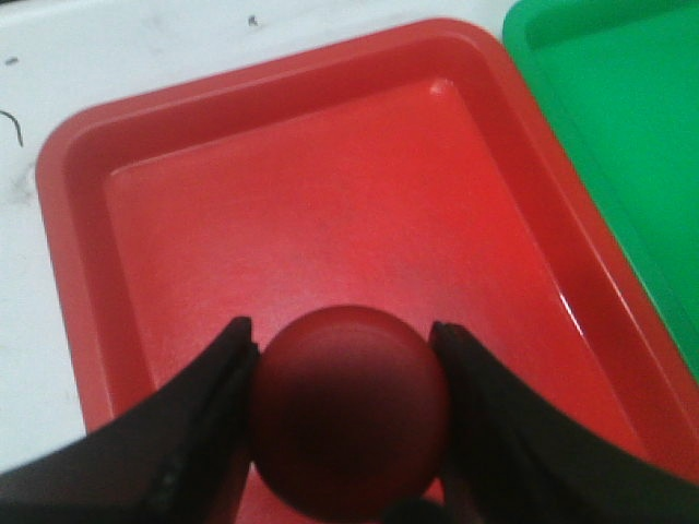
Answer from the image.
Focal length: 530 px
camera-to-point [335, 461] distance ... 0.10 metres
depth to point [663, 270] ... 0.30 metres
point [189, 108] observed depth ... 0.29 metres
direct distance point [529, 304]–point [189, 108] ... 0.21 metres
